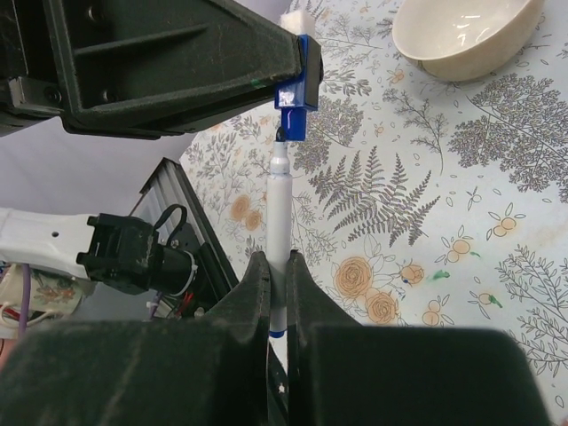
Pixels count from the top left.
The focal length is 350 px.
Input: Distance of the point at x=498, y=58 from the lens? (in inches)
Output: approx. 10.9 inches
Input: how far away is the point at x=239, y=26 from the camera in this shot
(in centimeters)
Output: approx. 11.3 centimeters
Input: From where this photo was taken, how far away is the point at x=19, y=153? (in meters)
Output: approx. 0.596 meters
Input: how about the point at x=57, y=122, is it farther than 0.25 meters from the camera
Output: yes
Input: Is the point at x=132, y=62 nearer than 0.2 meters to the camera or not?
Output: yes
